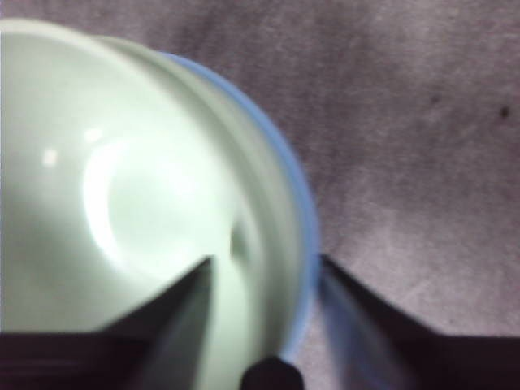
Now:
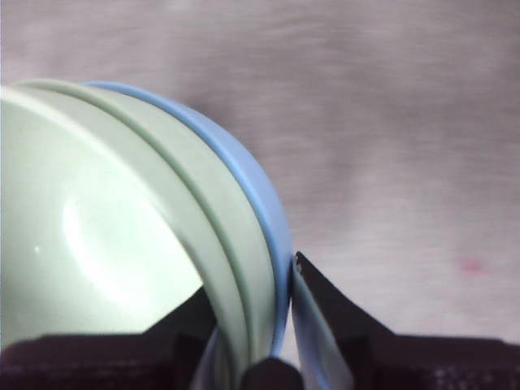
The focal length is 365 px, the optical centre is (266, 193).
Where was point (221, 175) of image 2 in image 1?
moved
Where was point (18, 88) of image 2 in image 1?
moved
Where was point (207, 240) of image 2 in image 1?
moved
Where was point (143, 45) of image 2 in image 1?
out of view
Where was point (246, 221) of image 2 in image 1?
moved
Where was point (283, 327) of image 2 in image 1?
moved
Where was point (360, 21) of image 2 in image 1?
out of view
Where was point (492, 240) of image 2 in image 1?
out of view
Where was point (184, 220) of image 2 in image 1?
moved
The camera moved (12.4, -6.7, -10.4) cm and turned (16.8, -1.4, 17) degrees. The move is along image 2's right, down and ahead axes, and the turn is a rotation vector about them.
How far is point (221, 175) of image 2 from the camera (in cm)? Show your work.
Same point in image 1: it moved, so can't triangulate
Depth ≈ 10.5 cm
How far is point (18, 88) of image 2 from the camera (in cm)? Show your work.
Same point in image 1: it moved, so can't triangulate
Depth ≈ 8.7 cm
